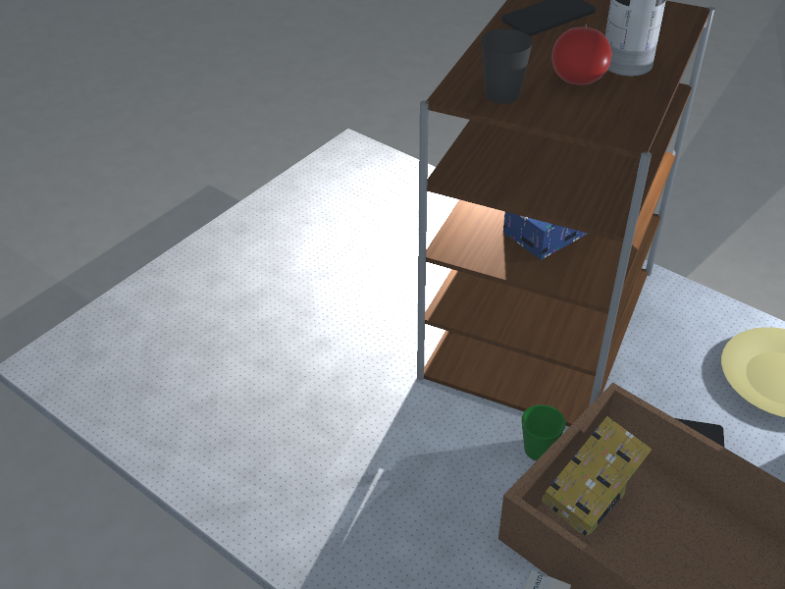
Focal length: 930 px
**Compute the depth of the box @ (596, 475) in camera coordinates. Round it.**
1.4 metres.

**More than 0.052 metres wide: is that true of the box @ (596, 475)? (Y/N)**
Y.

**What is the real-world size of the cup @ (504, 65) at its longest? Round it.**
0.1 metres.

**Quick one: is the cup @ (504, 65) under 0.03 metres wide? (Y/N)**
N.

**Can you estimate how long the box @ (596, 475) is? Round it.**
0.2 metres.

